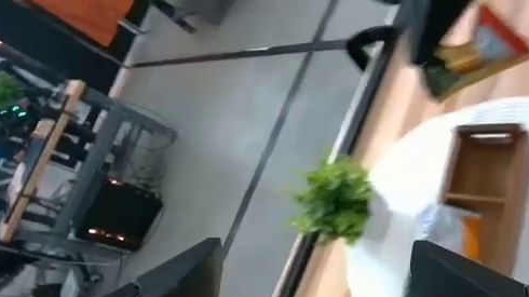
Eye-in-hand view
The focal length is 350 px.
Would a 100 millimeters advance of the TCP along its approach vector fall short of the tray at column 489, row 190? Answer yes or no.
Yes
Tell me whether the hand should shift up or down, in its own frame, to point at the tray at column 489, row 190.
Down
